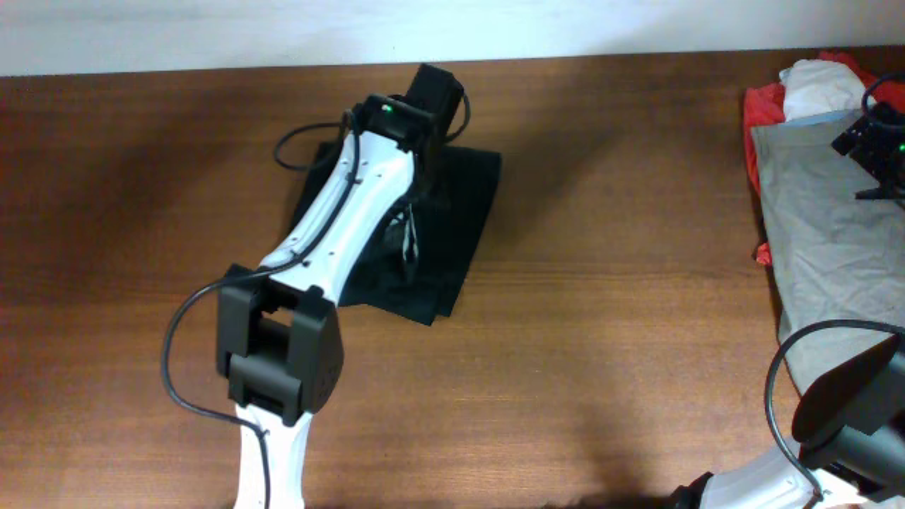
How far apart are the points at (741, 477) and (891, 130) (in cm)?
41.1
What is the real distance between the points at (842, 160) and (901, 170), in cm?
16.8
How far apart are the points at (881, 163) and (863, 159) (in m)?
0.04
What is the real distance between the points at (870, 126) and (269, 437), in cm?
72.1
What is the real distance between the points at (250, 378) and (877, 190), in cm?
68.9
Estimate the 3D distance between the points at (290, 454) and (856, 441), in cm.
46.9
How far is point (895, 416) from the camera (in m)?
0.48
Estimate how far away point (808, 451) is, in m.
0.51
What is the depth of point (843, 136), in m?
0.74
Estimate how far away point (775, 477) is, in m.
0.56
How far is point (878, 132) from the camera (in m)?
0.71
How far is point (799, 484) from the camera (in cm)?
54.4
